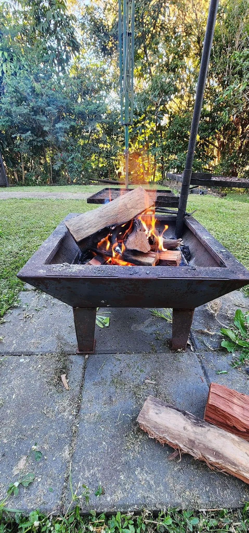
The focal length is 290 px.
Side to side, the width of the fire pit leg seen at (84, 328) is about 6.6 centimeters.
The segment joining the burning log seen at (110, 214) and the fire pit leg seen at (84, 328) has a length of 41.1 centimeters.
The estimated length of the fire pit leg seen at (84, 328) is 15.6 centimeters.
